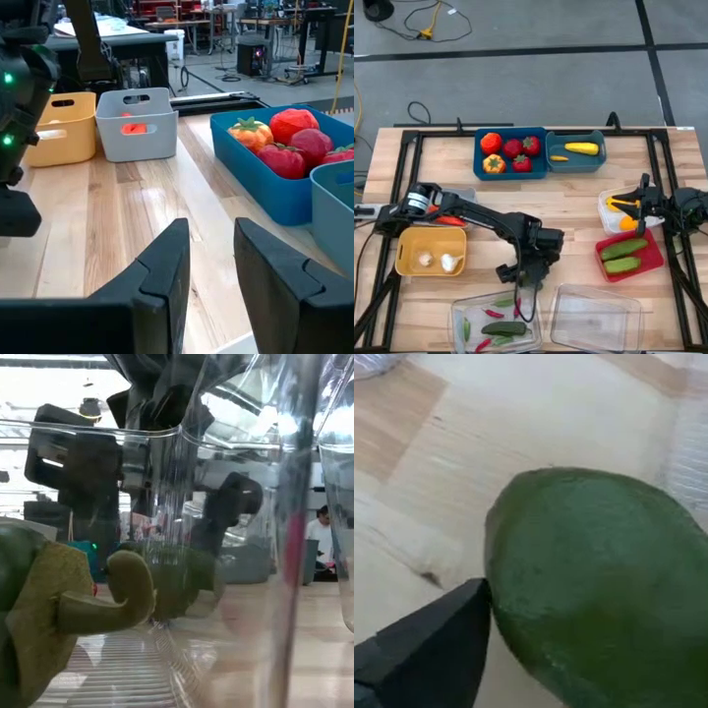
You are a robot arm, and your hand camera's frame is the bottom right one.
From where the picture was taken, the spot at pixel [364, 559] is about 0.13 metres away.
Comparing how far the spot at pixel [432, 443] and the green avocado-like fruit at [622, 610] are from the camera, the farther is the spot at pixel [432, 443].
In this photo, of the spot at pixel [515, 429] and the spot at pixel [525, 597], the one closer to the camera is the spot at pixel [525, 597].
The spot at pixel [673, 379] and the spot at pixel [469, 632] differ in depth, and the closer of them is the spot at pixel [469, 632].
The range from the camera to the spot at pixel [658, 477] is 0.14 metres.
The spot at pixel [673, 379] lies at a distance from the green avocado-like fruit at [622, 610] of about 0.10 metres.
